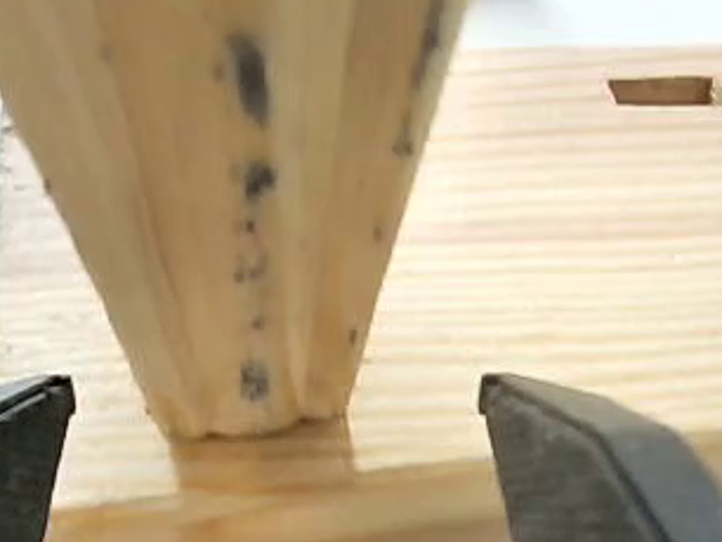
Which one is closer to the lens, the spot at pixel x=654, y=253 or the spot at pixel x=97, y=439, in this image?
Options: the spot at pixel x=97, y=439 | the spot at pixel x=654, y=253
the spot at pixel x=97, y=439
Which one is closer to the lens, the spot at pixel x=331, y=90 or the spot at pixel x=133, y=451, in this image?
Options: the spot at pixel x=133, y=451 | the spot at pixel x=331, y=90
the spot at pixel x=331, y=90
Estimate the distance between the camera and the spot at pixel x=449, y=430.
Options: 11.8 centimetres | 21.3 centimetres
11.8 centimetres
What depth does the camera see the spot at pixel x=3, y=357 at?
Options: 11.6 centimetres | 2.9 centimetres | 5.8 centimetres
11.6 centimetres
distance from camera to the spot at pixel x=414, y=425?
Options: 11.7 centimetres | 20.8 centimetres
11.7 centimetres
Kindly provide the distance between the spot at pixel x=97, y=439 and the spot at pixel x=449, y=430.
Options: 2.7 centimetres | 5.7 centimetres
5.7 centimetres
